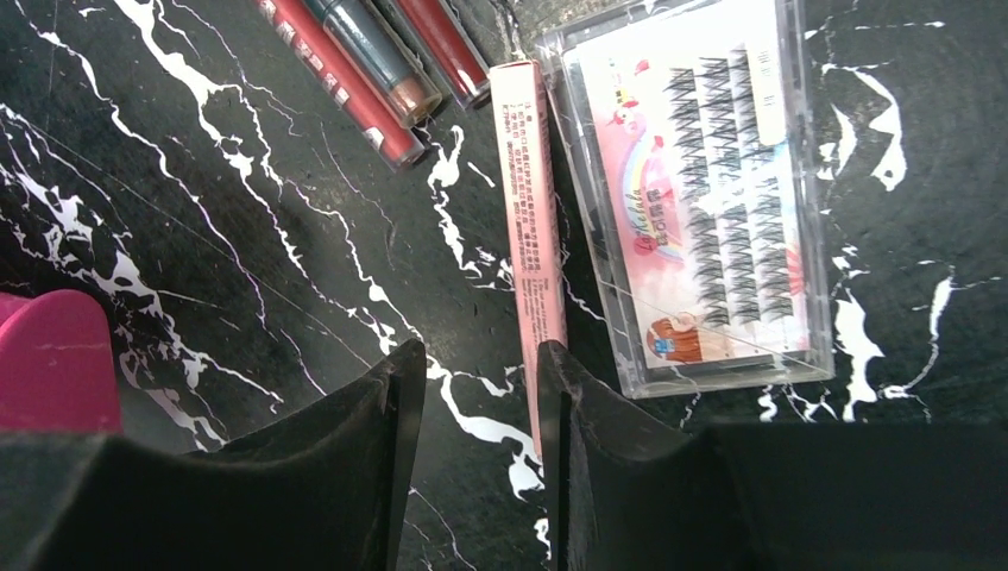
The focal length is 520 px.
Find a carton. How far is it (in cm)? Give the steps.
Location: (529, 214)
Opposite edges: (511, 260), (557, 254)
Apparent span = sqrt((557 - 511)^2 + (260 - 254)^2) = 46 px
Actual span: about 1.4 cm
Depth = focal length * actual span / apparent span = 520 * 1.4 / 46 = 15.8 cm
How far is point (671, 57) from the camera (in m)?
0.143
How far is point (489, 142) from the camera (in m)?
0.165
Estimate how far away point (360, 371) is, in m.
0.215
